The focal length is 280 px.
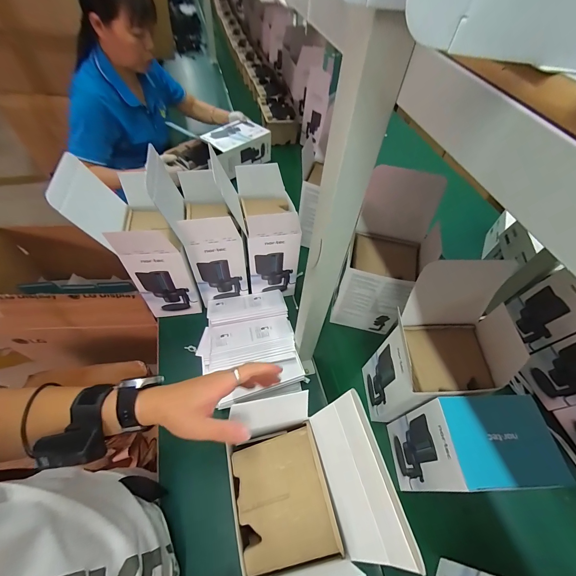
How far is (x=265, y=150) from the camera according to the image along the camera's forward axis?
42.95 inches

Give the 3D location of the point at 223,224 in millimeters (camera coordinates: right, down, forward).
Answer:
(-119, -117, 525)

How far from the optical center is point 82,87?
2.596 ft

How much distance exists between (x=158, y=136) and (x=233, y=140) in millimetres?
359

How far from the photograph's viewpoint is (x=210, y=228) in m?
0.528

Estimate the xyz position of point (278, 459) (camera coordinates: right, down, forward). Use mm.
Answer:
(-12, 221, 369)

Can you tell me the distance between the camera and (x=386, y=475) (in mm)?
277

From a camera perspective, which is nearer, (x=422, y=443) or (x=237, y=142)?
(x=422, y=443)

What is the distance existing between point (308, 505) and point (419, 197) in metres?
0.559

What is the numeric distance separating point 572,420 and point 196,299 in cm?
86.5

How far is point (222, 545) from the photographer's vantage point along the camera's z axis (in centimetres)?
48.1

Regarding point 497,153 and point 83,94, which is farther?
point 83,94

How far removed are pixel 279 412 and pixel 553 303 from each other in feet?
2.093

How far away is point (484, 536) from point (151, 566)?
57.8cm

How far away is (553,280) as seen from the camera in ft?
1.935

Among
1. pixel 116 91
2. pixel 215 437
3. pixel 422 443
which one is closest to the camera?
pixel 215 437

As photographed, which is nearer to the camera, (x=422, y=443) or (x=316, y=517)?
(x=316, y=517)

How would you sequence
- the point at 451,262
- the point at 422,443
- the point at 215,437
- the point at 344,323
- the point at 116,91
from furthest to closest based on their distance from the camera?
the point at 116,91 > the point at 344,323 > the point at 422,443 > the point at 451,262 > the point at 215,437

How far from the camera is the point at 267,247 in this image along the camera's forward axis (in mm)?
608

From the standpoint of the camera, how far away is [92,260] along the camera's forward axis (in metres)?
1.282

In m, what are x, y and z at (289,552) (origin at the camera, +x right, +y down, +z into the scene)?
(0.002, 0.294, 0.321)

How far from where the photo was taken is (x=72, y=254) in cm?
124.5

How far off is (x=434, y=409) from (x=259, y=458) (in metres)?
0.269
